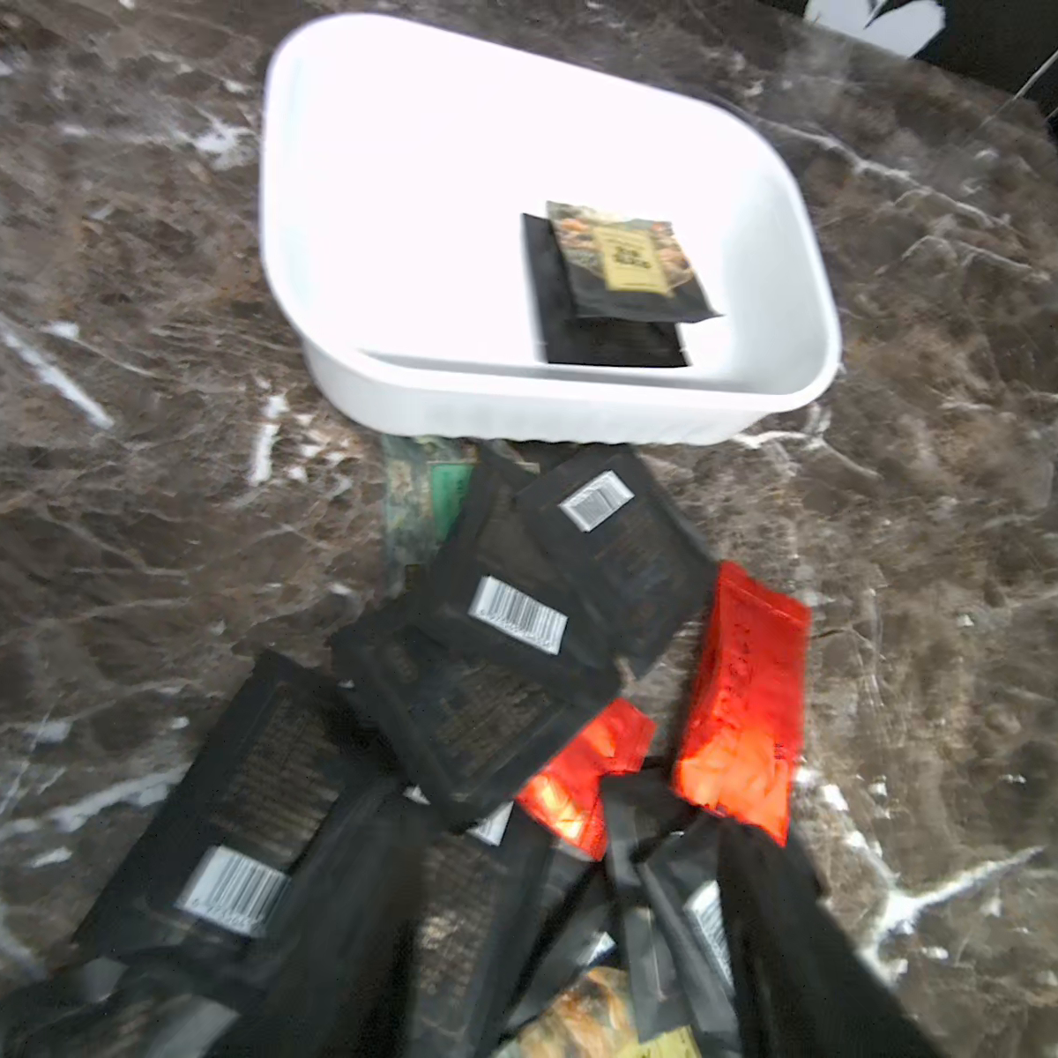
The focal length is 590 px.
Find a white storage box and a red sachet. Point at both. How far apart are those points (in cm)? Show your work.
White storage box: pixel (428, 134), depth ≈ 29.0 cm
Red sachet: pixel (740, 755), depth ≈ 24.5 cm
Offset in the image plane ≈ 30.1 cm
Depth offset = 29.0 − 24.5 = 4.5 cm
Distance = √(offset in the image plane² + depth offset²) = √(30.1² + 4.5²) = 30.4 cm
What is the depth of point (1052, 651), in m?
0.356
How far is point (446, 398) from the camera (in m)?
0.219
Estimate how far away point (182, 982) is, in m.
0.165
